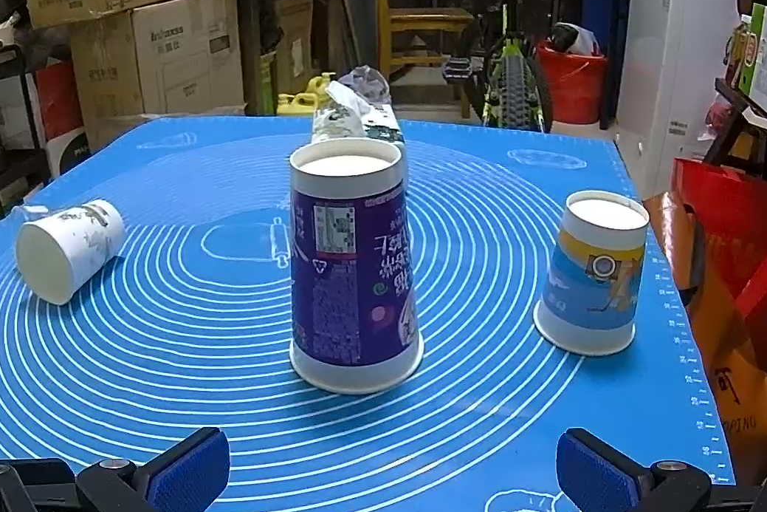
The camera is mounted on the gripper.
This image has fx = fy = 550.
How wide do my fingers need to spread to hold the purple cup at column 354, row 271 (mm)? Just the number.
61

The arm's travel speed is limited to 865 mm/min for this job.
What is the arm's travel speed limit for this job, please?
865 mm/min

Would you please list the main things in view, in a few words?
Three cups, tissues, blue mat, boxes, bicycle, red bucket

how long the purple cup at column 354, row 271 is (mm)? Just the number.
142

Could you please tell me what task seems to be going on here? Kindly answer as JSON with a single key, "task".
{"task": "handling or stacking cups on a table"}

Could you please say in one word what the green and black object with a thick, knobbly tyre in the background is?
Bicycle

